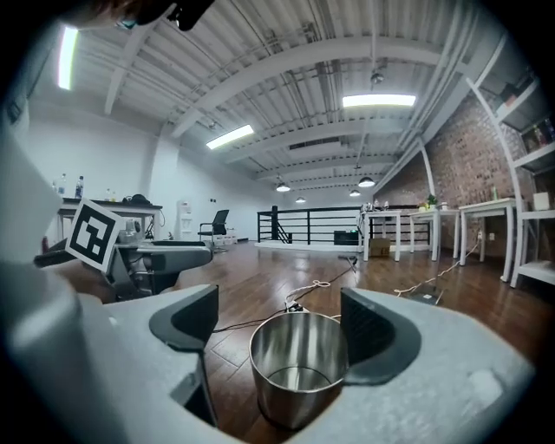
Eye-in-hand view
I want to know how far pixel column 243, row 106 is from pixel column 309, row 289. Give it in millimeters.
Roughly 3264 mm.
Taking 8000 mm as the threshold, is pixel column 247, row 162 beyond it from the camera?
no
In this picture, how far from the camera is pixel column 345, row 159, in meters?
4.084 m or so.
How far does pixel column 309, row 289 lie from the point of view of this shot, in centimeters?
Its depth is about 104.5 cm.
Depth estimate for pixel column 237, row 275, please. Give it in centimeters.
The camera is 137.4 cm from pixel column 237, row 275.
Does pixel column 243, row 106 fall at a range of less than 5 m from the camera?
yes
